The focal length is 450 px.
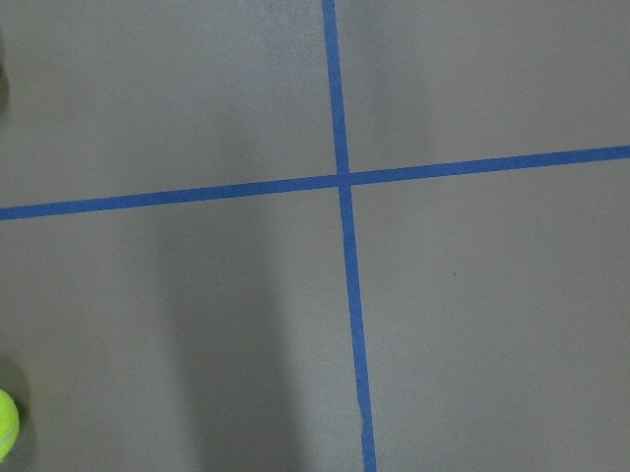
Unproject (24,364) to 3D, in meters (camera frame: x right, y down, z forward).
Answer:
(-0.242, 0.108, 0.376)

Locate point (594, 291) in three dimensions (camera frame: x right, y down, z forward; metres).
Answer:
(0.222, 0.046, 0.361)

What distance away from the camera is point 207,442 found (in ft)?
1.223

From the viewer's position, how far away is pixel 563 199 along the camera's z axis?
1.185ft

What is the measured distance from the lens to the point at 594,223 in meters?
0.361

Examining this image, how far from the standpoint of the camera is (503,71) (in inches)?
14.20

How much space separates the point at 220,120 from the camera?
0.369 meters

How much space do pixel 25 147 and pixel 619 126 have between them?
481mm

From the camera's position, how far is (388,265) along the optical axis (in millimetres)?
366

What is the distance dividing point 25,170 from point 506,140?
39.3cm

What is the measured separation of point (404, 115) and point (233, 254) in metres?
0.177

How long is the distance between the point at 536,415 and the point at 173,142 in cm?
36.8

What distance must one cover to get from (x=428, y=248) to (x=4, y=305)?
353 millimetres

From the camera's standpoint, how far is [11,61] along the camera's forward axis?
0.372 m

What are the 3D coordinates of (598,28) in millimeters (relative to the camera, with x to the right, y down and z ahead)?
(225, -164, 358)

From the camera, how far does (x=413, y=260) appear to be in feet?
1.198

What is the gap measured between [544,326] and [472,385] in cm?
7.5

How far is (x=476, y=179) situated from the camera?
14.30 inches
